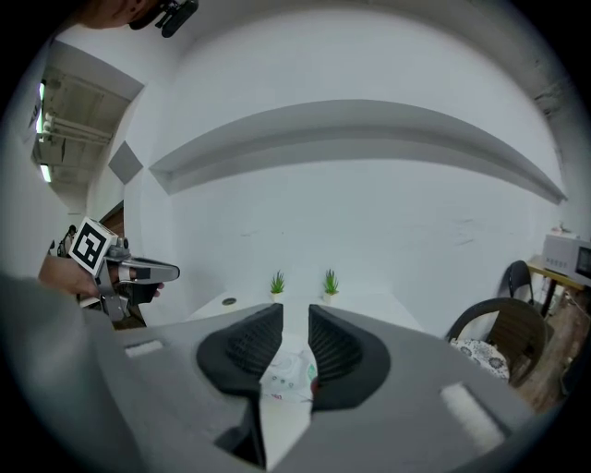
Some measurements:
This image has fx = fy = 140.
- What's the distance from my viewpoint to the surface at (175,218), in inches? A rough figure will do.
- Close to 28 in.
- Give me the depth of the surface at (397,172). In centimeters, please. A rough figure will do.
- 48 cm or so.
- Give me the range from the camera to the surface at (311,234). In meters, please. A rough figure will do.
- Around 0.56 m.
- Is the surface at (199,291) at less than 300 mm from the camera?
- No.
